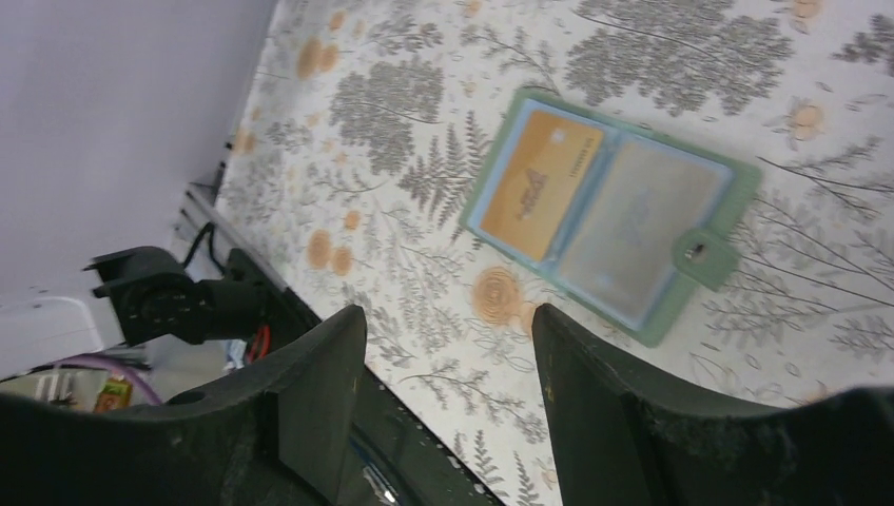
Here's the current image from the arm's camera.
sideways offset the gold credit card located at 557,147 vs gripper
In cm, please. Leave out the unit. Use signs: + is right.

6.6

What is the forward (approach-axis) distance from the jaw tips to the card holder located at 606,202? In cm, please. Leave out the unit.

10.7

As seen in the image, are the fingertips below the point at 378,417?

no

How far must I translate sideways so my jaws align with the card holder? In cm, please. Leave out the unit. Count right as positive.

8.8

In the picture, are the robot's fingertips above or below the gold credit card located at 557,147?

below

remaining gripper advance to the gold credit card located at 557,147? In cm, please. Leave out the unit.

15.0

